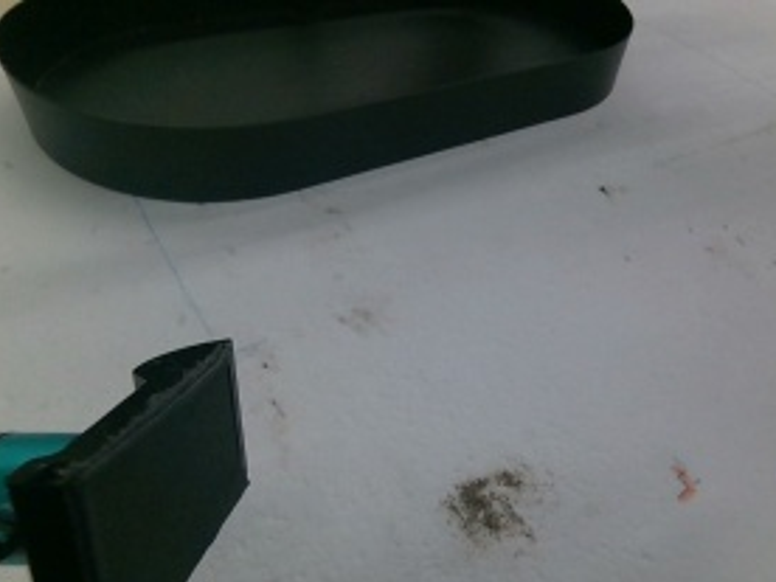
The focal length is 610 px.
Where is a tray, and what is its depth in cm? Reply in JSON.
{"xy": [223, 99], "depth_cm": 27.5}
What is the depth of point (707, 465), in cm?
17.6
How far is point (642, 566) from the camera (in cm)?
15.4
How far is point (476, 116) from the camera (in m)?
0.27
